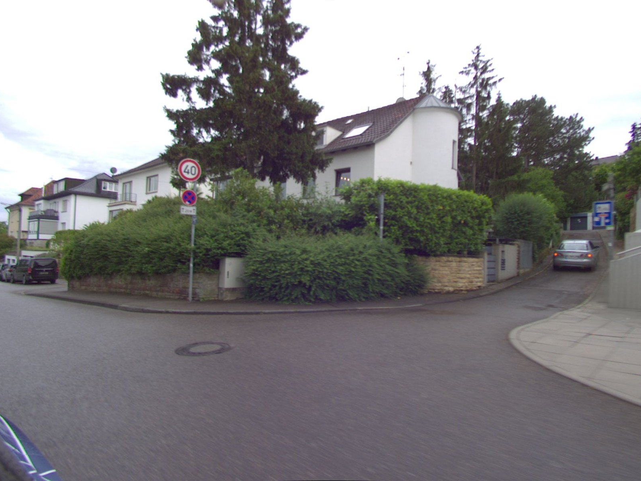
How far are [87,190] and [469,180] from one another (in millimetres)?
53032

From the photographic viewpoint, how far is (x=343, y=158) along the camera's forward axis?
20.8m

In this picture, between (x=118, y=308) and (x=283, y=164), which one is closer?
(x=118, y=308)

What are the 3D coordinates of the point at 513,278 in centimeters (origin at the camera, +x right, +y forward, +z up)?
(846, 1726, -162)

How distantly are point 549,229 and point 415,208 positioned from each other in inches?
524

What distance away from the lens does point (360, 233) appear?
12442 millimetres

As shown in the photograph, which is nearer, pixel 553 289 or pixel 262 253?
pixel 262 253

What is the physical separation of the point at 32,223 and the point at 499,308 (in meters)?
68.1

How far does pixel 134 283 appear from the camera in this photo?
13567 millimetres

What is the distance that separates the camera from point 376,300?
11259 mm

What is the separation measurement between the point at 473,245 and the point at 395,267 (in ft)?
14.6

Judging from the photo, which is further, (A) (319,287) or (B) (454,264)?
(B) (454,264)

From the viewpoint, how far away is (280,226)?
13.1m

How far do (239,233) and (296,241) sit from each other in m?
1.66

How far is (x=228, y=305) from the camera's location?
35.0ft

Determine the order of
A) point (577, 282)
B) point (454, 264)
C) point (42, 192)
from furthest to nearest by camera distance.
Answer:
point (42, 192) > point (577, 282) > point (454, 264)

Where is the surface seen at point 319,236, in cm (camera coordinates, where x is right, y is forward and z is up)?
(-3, 1264, 13)

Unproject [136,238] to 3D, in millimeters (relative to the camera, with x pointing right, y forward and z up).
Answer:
(-5978, 13164, 63)

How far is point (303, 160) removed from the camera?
52.6 feet

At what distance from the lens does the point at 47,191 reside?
261ft

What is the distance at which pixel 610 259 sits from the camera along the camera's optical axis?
2261 centimetres

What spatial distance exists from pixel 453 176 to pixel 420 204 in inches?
410

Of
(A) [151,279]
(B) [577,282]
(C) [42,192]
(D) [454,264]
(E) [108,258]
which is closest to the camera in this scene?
(A) [151,279]
